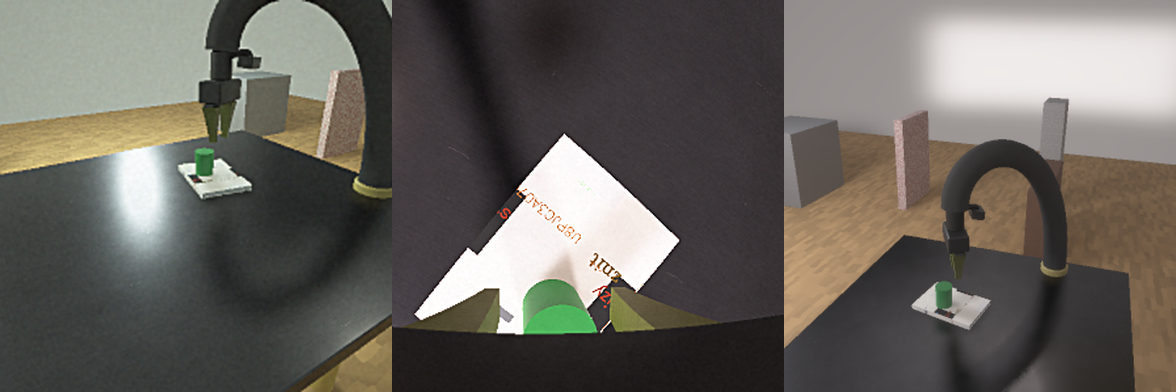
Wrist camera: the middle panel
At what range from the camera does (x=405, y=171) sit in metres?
0.244

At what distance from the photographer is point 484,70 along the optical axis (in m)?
0.255

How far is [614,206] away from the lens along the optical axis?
265mm

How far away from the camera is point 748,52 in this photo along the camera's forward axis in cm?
30.5

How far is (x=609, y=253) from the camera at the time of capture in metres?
0.265

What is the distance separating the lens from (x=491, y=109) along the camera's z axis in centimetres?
25.7

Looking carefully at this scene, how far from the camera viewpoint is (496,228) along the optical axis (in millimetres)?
247

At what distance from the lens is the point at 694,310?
0.297m

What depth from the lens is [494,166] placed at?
0.848ft
